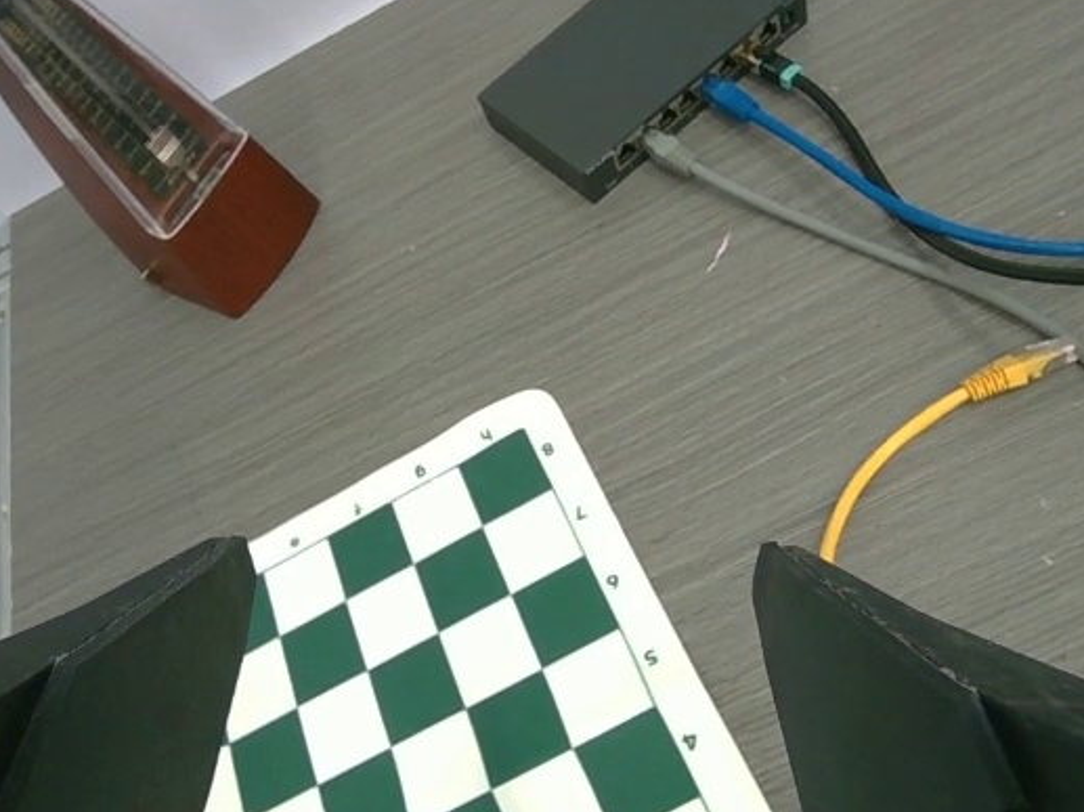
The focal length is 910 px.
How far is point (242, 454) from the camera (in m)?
0.492
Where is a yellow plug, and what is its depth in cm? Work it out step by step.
Location: (1009, 372)
Edge pixels: (964, 389), (1074, 349)
Size in the image = sqrt((1074 - 964)**2 + (389 - 349)**2) = 117 px
Real size ~ 4.5 cm
Distance = focal length * real size / size in the image = 910 * 4.5 / 117 = 35.0 cm
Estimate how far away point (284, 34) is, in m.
0.648
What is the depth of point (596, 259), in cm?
47.0
